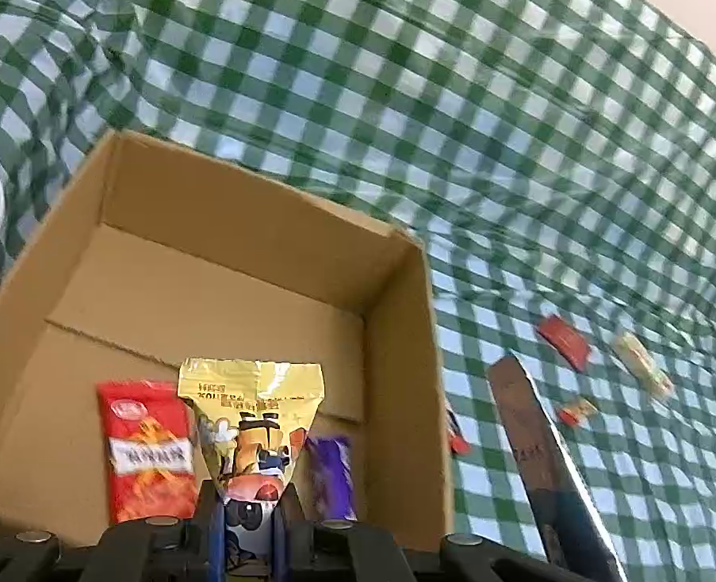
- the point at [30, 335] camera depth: 14.5 in
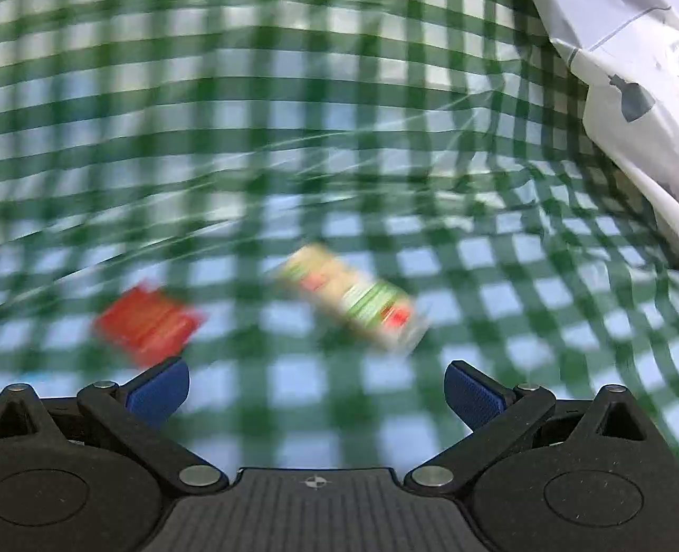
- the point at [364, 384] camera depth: 9.9 in
